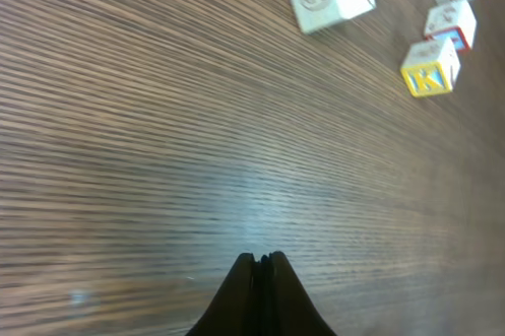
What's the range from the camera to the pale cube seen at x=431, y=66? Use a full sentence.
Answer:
As far as I can tell, the pale cube seen at x=431, y=66 is 236 millimetres from the camera.
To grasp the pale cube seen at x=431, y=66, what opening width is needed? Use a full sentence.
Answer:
In reality, the pale cube seen at x=431, y=66 is 43 millimetres wide.
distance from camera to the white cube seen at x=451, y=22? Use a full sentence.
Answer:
In camera coordinates, the white cube seen at x=451, y=22 has a depth of 258 millimetres.
